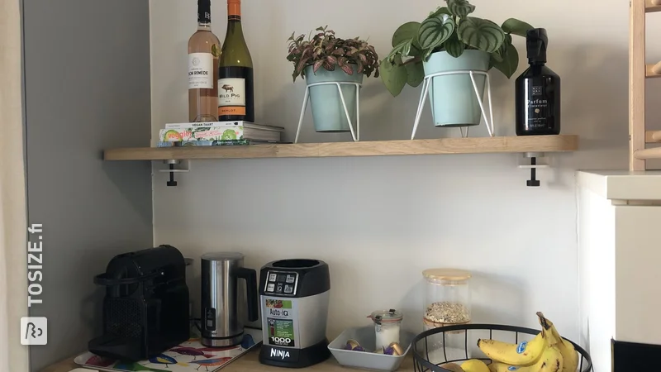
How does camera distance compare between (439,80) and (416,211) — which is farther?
(416,211)

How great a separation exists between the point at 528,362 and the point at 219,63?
102 cm

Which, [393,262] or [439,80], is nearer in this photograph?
[439,80]

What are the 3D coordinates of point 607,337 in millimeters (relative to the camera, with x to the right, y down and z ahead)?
(416, 228, 840)

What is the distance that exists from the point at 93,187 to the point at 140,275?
0.29m

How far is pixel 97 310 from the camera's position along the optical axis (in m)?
1.47

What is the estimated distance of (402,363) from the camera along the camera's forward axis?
1.31 meters

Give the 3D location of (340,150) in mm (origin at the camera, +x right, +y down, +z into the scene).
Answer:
(21, -78, 1244)

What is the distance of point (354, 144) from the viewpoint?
4.03 feet

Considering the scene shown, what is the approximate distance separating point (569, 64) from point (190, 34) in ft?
3.35

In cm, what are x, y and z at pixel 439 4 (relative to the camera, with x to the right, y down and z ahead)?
(27, -45, 138)

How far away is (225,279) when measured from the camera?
1440mm

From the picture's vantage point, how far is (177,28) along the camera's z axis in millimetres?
1626

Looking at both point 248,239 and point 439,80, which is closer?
point 439,80

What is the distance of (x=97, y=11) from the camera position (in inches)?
57.9

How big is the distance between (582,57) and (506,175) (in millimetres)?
316

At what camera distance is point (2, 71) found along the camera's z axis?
3.99ft

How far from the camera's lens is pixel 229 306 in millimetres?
1446

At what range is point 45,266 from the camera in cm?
132

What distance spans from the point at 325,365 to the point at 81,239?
0.69 metres

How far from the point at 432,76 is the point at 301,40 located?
35 cm
